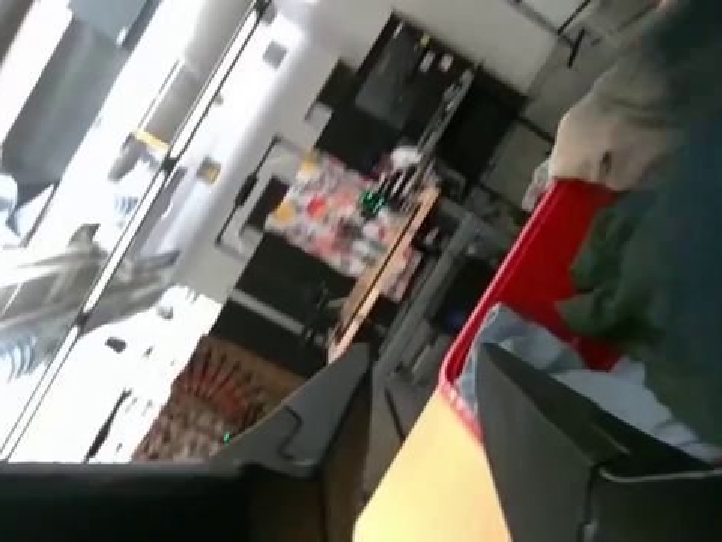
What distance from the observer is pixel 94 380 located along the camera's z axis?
3329mm

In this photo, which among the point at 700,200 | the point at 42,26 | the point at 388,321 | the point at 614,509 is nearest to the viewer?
the point at 614,509

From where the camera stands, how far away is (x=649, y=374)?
1.720 ft

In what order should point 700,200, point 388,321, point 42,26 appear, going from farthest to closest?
point 388,321 > point 42,26 > point 700,200

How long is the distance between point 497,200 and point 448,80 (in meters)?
0.752

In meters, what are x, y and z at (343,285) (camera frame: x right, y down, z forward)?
(-0.104, 0.088, 3.020)

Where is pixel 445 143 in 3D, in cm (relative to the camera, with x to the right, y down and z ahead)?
(50.3, -74.9, 285.9)

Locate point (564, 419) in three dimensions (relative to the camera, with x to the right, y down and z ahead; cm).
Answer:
(2.9, 2.1, 6.9)

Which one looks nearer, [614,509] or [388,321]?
[614,509]

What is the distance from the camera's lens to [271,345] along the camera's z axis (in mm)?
3175

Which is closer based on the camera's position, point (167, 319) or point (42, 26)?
point (42, 26)

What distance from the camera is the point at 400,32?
278.5 cm

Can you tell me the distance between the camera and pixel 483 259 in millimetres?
2649

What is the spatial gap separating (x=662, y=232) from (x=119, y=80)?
2.342m

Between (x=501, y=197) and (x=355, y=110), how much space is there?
99.6 cm

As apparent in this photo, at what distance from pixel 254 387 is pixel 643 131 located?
3.035m

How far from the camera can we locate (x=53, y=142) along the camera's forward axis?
208.4 centimetres

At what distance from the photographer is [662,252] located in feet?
1.652

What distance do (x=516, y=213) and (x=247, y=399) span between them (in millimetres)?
2091

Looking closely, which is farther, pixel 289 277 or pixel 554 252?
pixel 289 277

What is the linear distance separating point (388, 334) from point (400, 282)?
307mm

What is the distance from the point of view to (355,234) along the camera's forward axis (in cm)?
289.0

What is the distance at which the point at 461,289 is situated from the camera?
2.661 meters
